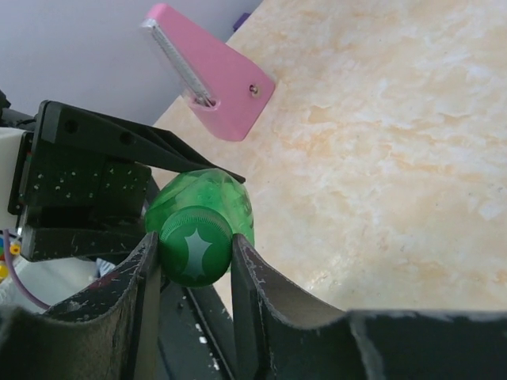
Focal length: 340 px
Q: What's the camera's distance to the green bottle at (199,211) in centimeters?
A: approx. 14.0 cm
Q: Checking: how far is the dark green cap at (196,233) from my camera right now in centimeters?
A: approx. 13.3 cm
